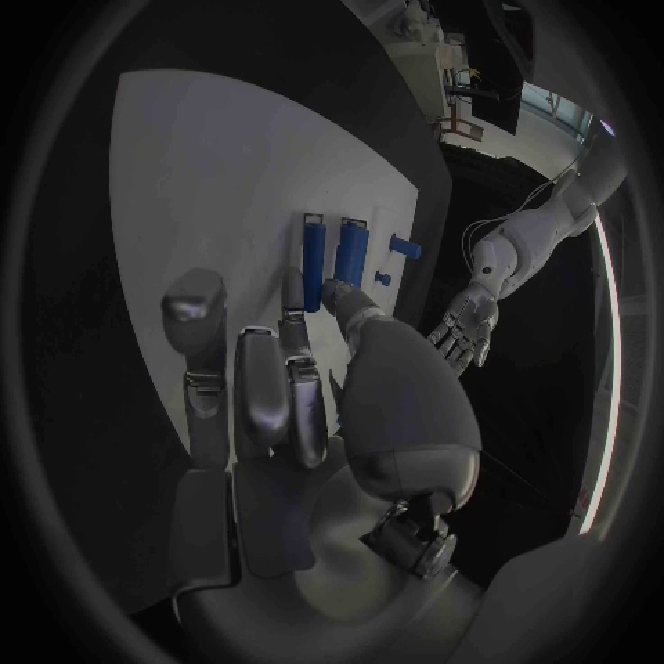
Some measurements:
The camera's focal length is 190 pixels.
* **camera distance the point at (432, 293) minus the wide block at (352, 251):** 605 mm.
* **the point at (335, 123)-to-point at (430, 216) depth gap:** 270 mm.
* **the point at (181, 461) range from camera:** 119 mm.
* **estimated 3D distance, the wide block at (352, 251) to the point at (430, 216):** 381 mm.
